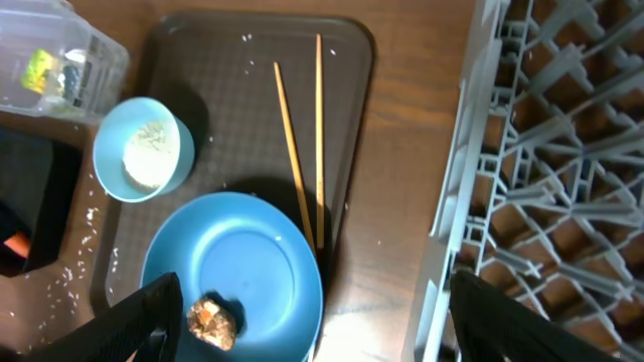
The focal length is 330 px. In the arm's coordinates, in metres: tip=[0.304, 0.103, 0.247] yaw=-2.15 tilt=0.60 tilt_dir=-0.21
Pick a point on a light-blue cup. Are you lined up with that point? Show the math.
Light-blue cup: pixel (139, 111)
Spot straight below the gripper: (379, 242)
Offset right in the image ≈ -0.281 m
Offset up in the image ≈ 0.154 m
Image right, in the arm's axes = (cos(yaw), sin(yaw)) = (cos(-2.15), sin(-2.15)) = (-0.547, -0.837)
Image up, in the arm's axes = (-sin(yaw), cos(yaw)) = (0.837, -0.547)
Move = offset right · image right + offset up · image up = -0.281 · (-0.547, -0.837) + 0.154 · (0.837, -0.547) = (0.283, 0.151) m
Target = tip + move = (0.304, 0.103) + (0.283, 0.151) = (0.587, 0.254) m
Length of the move = √(0.283² + 0.151²) = 0.321 m
Lined up (within 0.02 m)? 0.321 ≥ 0.02, so no
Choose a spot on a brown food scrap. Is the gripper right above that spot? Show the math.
Brown food scrap: pixel (211, 321)
Spot straight below the gripper: (379, 242)
Offset right in the image ≈ -0.178 m
Offset up in the image ≈ -0.086 m
Image right, in the arm's axes = (cos(yaw), sin(yaw)) = (cos(-2.15), sin(-2.15)) = (-0.547, -0.837)
Image up, in the arm's axes = (-sin(yaw), cos(yaw)) = (0.837, -0.547)
Move = offset right · image right + offset up · image up = -0.178 · (-0.547, -0.837) + (-0.086) · (0.837, -0.547) = (0.025, 0.196) m
Target = tip + move = (0.304, 0.103) + (0.025, 0.196) = (0.329, 0.299) m
Length of the move = √(0.025² + 0.196²) = 0.198 m
Lined up (within 0.02 m)? 0.198 ≥ 0.02, so no
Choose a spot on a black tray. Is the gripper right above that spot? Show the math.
Black tray: pixel (213, 50)
Spot straight below the gripper: (379, 242)
Offset right in the image ≈ -0.200 m
Offset up in the image ≈ 0.234 m
Image right, in the arm's axes = (cos(yaw), sin(yaw)) = (cos(-2.15), sin(-2.15)) = (-0.547, -0.837)
Image up, in the arm's axes = (-sin(yaw), cos(yaw)) = (0.837, -0.547)
Move = offset right · image right + offset up · image up = -0.200 · (-0.547, -0.837) + 0.234 · (0.837, -0.547) = (0.305, 0.039) m
Target = tip + move = (0.304, 0.103) + (0.305, 0.039) = (0.609, 0.142) m
Length of the move = √(0.305² + 0.039²) = 0.307 m
Lined up (within 0.02 m)? 0.307 ≥ 0.02, so no
